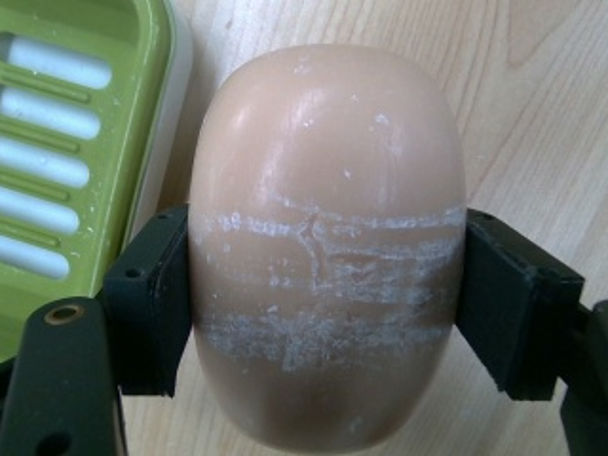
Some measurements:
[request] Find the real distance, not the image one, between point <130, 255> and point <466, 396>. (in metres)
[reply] About 0.141 metres.
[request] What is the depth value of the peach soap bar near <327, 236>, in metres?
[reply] About 0.069 metres.
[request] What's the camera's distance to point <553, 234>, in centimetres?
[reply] About 15.1 centimetres.
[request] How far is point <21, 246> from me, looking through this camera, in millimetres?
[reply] About 143 millimetres.
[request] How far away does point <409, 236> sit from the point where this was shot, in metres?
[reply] About 0.071 metres.
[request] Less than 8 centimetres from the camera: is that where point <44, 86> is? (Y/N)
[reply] N.
